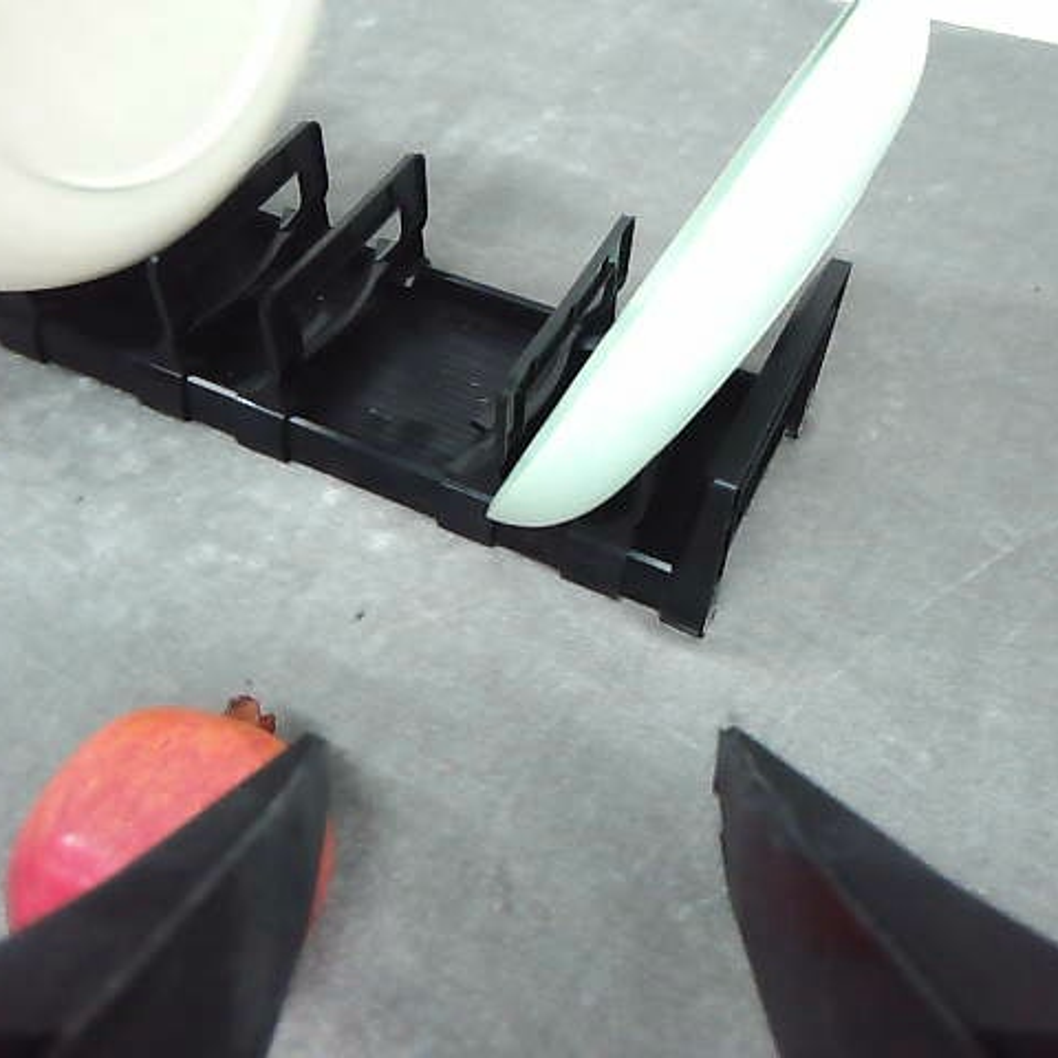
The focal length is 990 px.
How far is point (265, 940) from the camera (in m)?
0.099
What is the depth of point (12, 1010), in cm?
6.9
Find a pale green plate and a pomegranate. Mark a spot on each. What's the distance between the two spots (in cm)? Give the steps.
Pale green plate: pixel (726, 287), depth ≈ 22.8 cm
Pomegranate: pixel (148, 803), depth ≈ 23.4 cm
Gap across the image ≈ 17.9 cm
Depth gap = 23.4 - 22.8 = 0.6 cm
Straight-line distance = √(gap across the image² + depth gap²) = √(17.9² + 0.6²) = 17.9 cm
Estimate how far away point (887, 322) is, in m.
0.446
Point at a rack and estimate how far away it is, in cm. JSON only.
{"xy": [395, 351], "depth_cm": 42.3}
